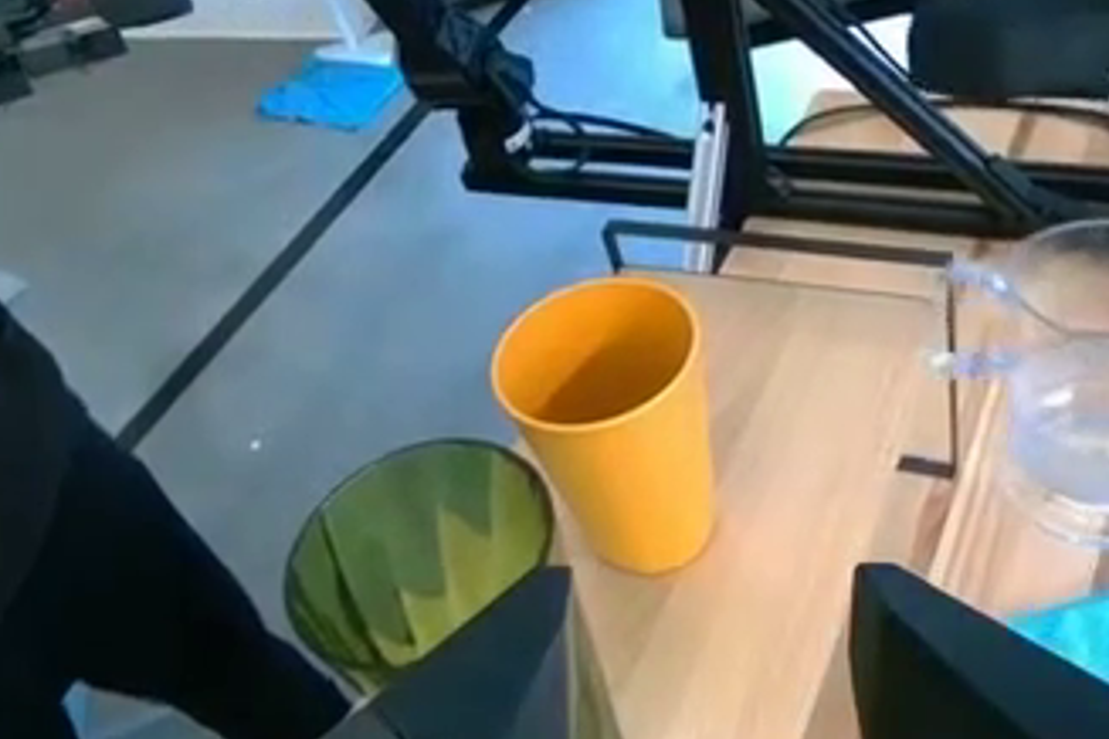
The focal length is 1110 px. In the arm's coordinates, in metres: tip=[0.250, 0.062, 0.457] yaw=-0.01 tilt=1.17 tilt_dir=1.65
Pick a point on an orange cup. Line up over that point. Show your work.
Orange cup: at (595, 354)
Going straight down, the gripper lands: below the picture
Gap right in the picture ≈ -0.069 m
Gap up in the picture ≈ 0.302 m
Picture right, in the arm's axes = (cos(yaw), sin(yaw)) = (cos(-0.01), sin(-0.01)) = (1.000, -0.010)
Picture up, in the arm's axes = (-sin(yaw), cos(yaw)) = (0.010, 1.000)
Move = gap right × picture right + gap up × picture up = -0.069 × (1.000, -0.010) + 0.302 × (0.010, 1.000) = (-0.066, 0.303) m
Goal = tip + move = (0.250, 0.062) + (-0.066, 0.303) = (0.184, 0.365) m
Length of the move = √((-0.066)² + 0.303²) = 0.310 m
Lined up before the move (within 0.02 m)? 0.310 ≥ 0.02, so no
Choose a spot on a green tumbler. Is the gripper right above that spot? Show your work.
Green tumbler: at (432, 527)
Going straight down, the gripper lands: below the picture
Gap right in the picture ≈ -0.117 m
Gap up in the picture ≈ 0.185 m
Picture right, in the arm's axes = (cos(yaw), sin(yaw)) = (cos(-0.01), sin(-0.01)) = (1.000, -0.010)
Picture up, in the arm's axes = (-sin(yaw), cos(yaw)) = (0.010, 1.000)
Move = gap right × picture right + gap up × picture up = -0.117 × (1.000, -0.010) + 0.185 × (0.010, 1.000) = (-0.115, 0.186) m
Goal = tip + move = (0.250, 0.062) + (-0.115, 0.186) = (0.135, 0.248) m
Length of the move = √((-0.115)² + 0.186²) = 0.219 m
Lined up (within 0.02 m)? 0.219 ≥ 0.02, so no
